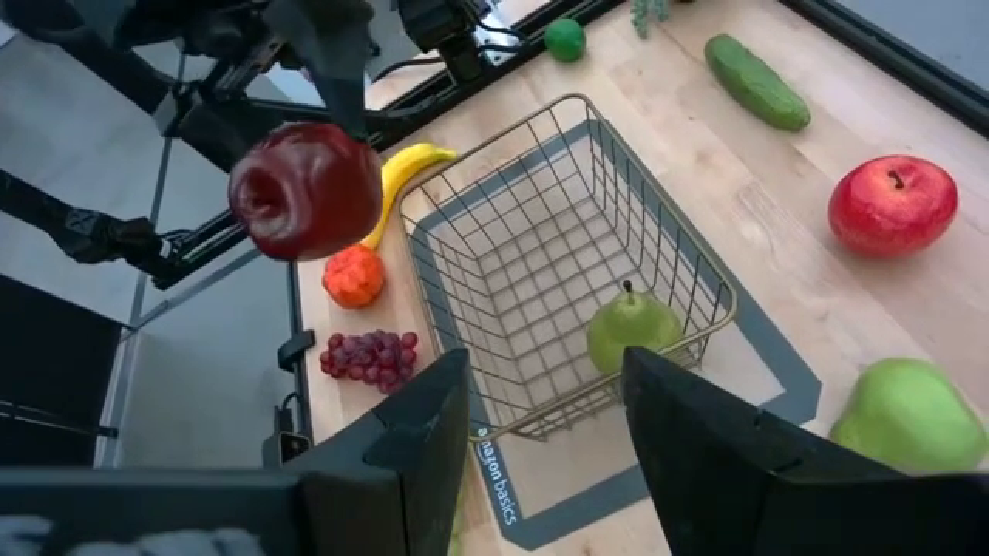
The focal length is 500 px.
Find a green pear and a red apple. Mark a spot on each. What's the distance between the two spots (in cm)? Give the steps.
Green pear: at (634, 322), depth ≈ 39.3 cm
Red apple: at (893, 198), depth ≈ 36.6 cm
Offset across the image ≈ 20.8 cm
Depth offset = 39.3 - 36.6 = 2.7 cm
Straight-line distance = √(offset across the image² + depth offset²) = √(20.8² + 2.7²) = 21.0 cm
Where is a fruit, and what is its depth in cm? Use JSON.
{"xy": [753, 84], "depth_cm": 51.8}
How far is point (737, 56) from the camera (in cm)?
54.0
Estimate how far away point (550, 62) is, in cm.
71.5
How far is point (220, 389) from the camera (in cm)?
190.7
